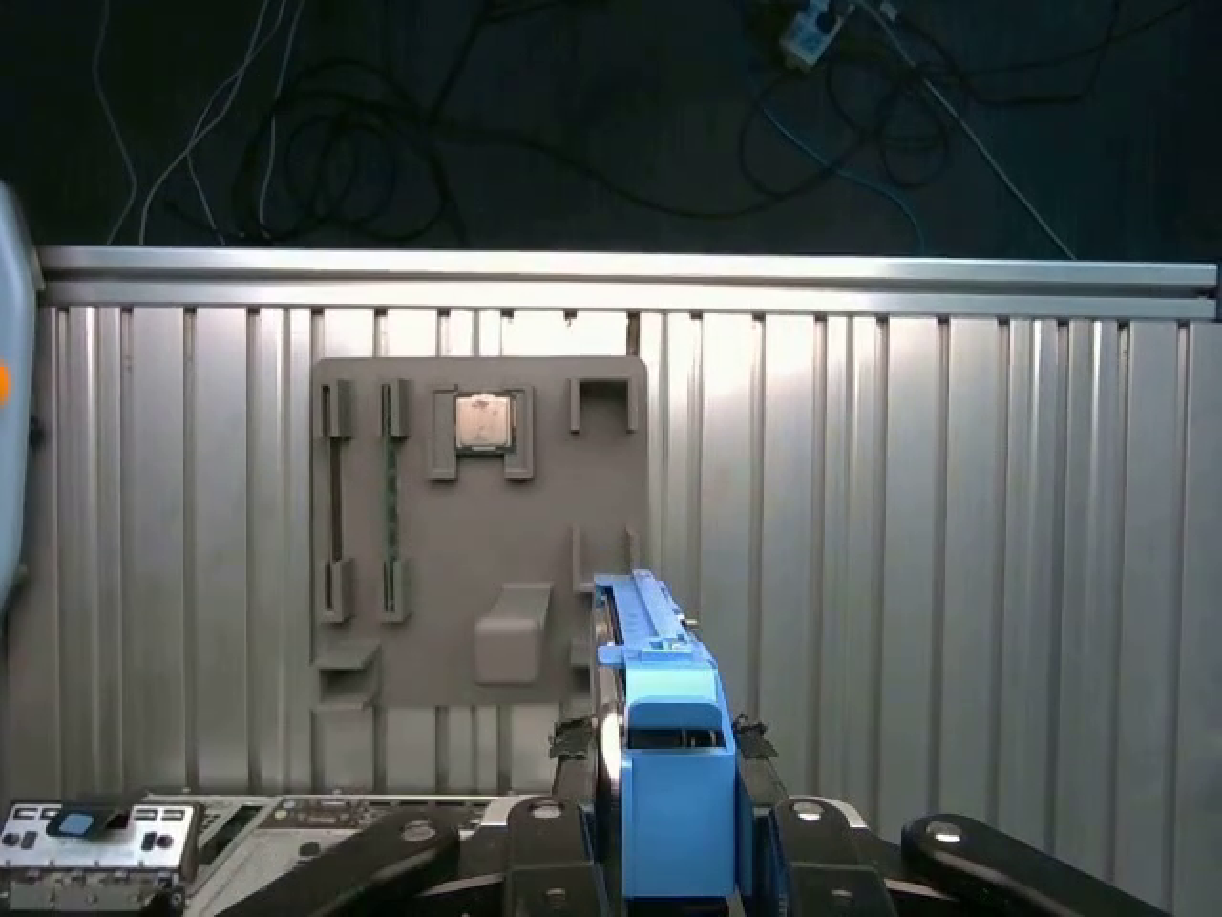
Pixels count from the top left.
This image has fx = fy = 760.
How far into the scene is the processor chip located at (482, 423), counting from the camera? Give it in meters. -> 0.451 meters
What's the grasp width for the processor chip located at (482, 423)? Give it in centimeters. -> 3.4 centimeters
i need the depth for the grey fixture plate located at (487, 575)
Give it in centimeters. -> 46.7 centimeters
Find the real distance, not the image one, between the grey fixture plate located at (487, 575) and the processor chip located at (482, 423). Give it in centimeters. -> 9.5 centimeters
